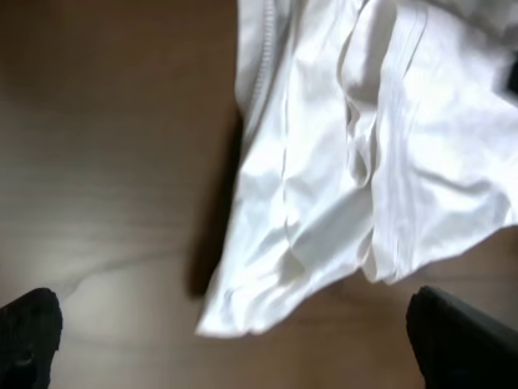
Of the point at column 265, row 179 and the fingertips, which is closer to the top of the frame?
The point at column 265, row 179.
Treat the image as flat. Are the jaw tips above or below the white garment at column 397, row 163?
Below.
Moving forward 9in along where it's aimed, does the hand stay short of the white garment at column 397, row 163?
No.
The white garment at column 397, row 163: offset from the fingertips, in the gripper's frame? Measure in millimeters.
Right 108mm; down 45mm; forward 172mm.
